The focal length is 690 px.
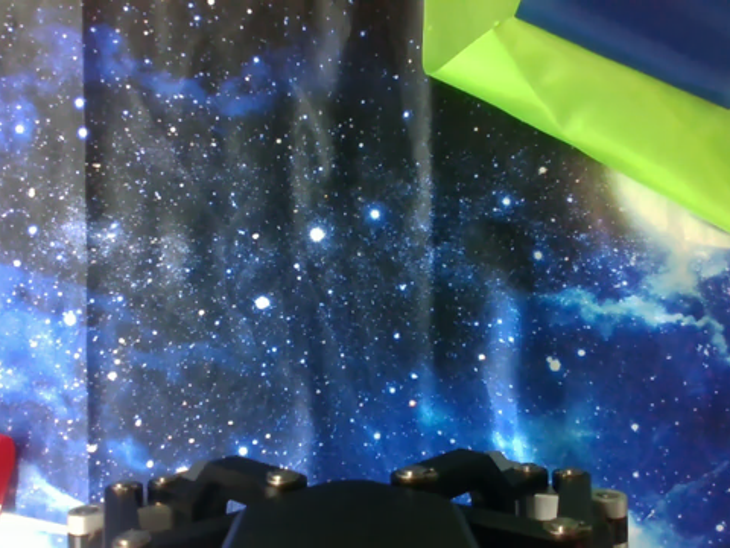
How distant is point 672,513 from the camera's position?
0.43 meters

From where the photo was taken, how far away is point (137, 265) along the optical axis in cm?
42.3

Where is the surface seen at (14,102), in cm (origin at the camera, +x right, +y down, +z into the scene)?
(-21.4, -10.5, 42.0)

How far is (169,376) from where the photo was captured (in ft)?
1.39

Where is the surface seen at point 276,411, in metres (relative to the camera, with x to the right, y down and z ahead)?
(-0.055, 0.085, 0.426)

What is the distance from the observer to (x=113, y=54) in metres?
0.42

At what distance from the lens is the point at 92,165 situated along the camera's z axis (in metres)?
0.42

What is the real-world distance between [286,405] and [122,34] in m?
0.25

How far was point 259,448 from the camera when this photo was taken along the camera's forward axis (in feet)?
1.40

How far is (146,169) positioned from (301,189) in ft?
0.32

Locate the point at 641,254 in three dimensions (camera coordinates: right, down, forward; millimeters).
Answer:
(171, -12, 428)

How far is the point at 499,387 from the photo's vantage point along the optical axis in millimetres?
428

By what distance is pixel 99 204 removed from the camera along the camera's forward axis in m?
0.42

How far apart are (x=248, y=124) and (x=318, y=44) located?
65mm

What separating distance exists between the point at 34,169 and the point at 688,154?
0.40 m

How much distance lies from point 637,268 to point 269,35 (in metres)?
0.27

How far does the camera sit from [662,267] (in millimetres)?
429

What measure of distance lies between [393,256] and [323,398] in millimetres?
98
